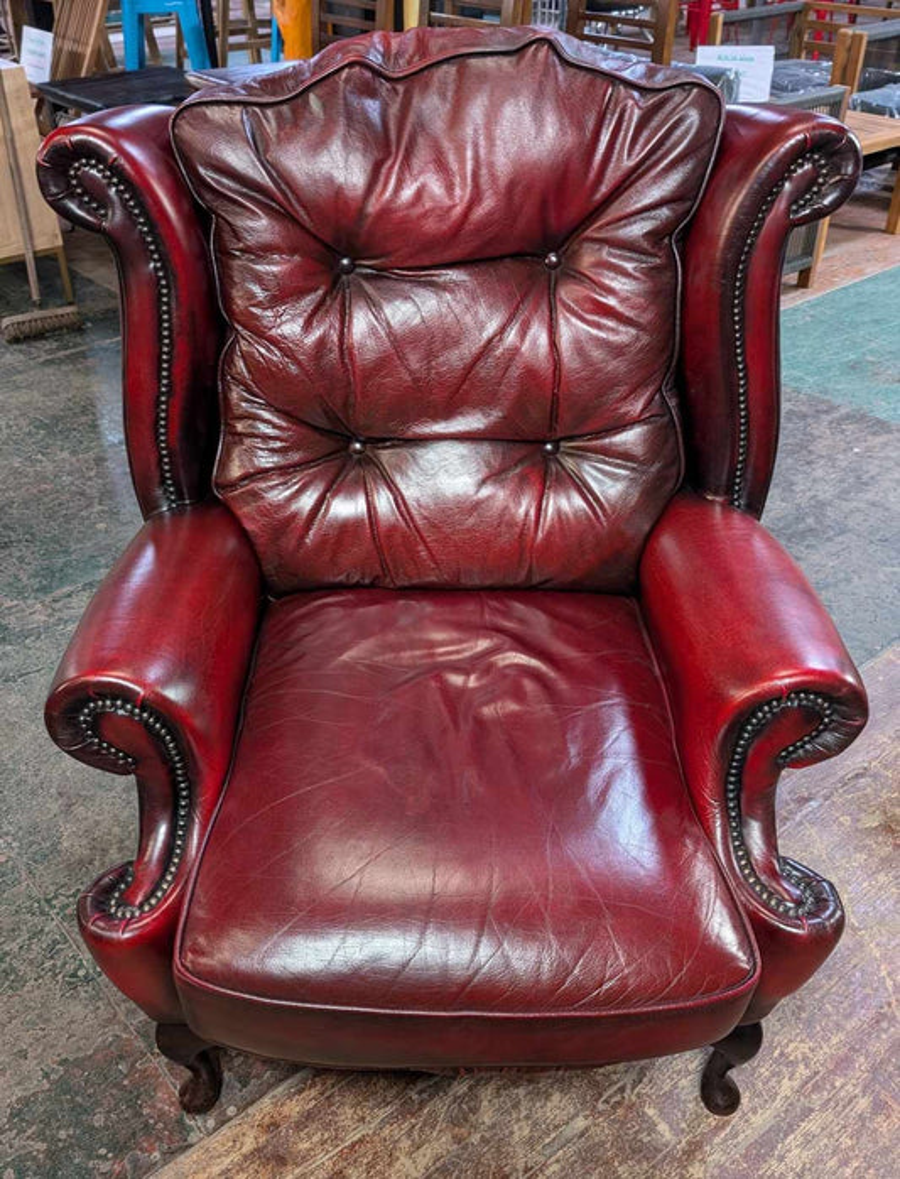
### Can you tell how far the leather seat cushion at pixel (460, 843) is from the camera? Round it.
5 ft.

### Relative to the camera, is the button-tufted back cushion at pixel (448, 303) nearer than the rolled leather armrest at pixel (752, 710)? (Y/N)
N.

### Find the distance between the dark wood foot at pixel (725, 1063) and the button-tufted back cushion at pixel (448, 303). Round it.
3 ft.

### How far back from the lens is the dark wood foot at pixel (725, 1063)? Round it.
6 ft.

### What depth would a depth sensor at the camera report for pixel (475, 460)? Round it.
6 ft.

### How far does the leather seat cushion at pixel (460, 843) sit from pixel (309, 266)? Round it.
2 ft.

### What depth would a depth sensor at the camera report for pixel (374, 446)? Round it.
6 ft.

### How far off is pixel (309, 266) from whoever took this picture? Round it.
6 ft.

